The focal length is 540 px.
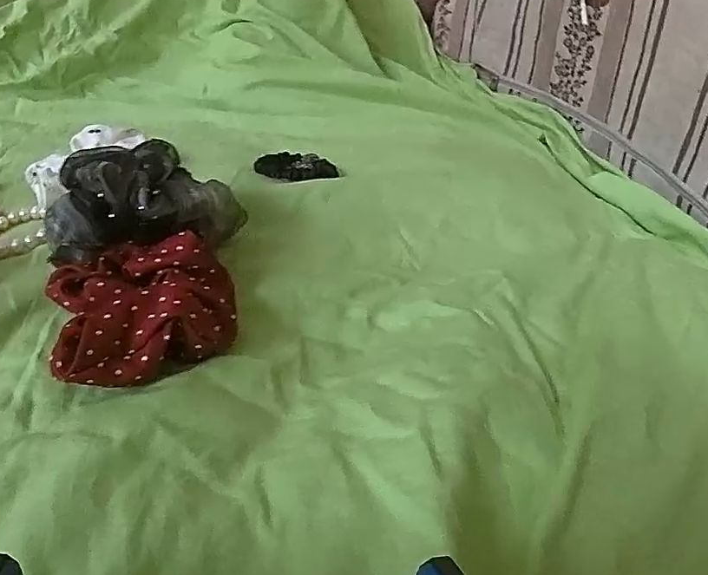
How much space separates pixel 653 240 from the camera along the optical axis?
36.0 cm

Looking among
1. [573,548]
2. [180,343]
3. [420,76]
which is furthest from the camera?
[420,76]

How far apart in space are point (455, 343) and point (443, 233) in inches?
3.98

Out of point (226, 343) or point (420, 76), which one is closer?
point (226, 343)

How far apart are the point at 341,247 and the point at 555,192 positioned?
0.205 metres

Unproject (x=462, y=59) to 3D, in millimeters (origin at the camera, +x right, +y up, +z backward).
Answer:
(144, 281, -605)

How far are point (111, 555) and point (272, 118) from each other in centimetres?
40.6

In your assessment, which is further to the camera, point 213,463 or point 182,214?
point 182,214

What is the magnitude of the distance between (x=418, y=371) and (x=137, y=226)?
0.432 feet

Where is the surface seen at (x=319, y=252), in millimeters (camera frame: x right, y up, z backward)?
(-17, 18, -279)

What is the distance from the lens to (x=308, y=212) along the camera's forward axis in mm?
313

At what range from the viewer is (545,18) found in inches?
19.16

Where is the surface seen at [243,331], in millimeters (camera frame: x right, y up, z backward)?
(-46, -18, -219)

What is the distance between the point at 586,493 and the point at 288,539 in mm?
102

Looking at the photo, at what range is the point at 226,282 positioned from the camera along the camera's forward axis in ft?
0.727

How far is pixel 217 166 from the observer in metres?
0.368

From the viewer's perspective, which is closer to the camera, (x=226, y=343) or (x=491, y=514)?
(x=491, y=514)

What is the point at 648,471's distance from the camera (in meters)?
0.170

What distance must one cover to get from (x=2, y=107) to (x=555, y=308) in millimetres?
544

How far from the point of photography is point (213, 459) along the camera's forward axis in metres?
0.159

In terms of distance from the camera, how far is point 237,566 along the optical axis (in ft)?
0.415

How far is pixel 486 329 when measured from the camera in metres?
0.240

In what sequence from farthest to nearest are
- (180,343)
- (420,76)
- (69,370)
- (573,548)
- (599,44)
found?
(420,76), (599,44), (180,343), (69,370), (573,548)
